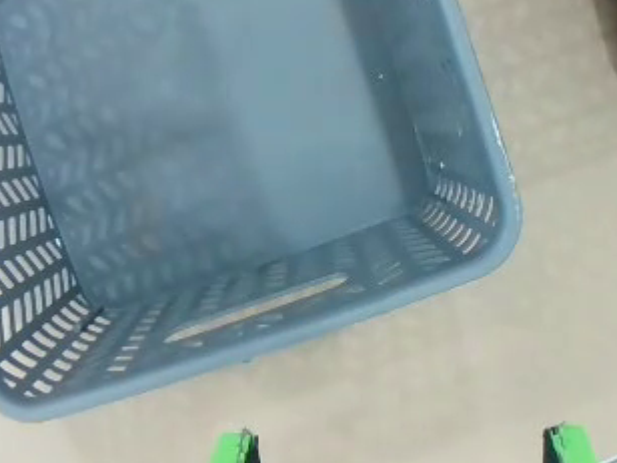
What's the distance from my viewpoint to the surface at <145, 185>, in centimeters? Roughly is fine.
38 cm

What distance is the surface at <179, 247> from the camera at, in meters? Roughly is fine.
0.38 m

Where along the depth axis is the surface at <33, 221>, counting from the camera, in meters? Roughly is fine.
0.36 m

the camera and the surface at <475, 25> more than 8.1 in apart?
yes

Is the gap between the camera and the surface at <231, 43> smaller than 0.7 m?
yes

